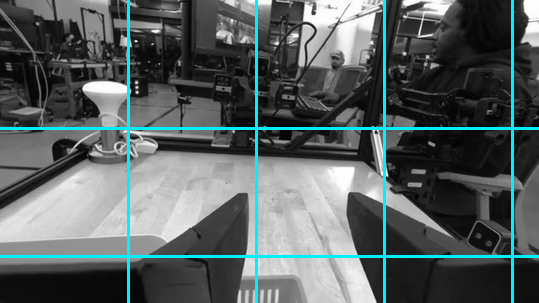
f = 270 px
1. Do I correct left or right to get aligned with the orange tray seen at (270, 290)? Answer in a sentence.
I'm going with left.
